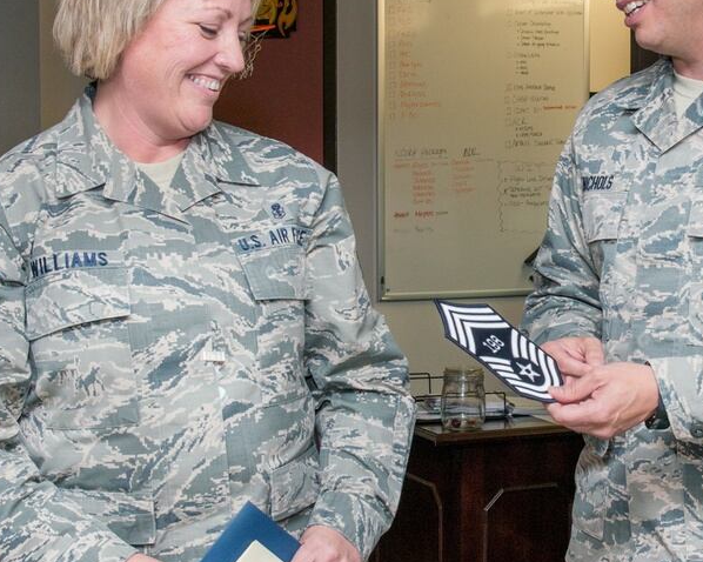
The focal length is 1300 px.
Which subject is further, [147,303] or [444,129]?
[444,129]

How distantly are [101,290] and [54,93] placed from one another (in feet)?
17.0

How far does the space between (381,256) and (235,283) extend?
4705 millimetres

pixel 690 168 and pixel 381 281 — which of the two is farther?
pixel 381 281

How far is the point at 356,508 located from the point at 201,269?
14.5 inches

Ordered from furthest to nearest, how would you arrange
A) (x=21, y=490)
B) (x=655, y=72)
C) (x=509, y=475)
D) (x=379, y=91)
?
(x=379, y=91), (x=509, y=475), (x=655, y=72), (x=21, y=490)

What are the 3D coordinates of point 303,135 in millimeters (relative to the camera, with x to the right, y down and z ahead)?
(-235, -720, 6442)

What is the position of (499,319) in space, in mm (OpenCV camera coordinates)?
(183, 47, 1601)

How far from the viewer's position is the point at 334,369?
1.78 m

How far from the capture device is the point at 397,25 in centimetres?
631

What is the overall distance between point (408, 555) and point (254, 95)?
127 inches

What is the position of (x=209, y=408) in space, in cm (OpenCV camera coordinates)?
(-18, 16, 164)

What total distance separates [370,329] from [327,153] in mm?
4668

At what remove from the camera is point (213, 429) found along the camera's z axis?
1634mm

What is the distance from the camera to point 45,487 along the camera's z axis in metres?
1.58

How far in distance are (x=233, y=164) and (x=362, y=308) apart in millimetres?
266

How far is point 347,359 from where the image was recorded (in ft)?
5.81

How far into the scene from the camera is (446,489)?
372 cm

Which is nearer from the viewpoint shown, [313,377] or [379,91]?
[313,377]

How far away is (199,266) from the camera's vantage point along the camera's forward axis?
1.67 metres

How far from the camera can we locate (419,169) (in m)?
6.39

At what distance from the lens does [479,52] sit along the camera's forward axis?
647 cm

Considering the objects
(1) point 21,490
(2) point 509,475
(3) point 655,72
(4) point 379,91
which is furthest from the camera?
(4) point 379,91
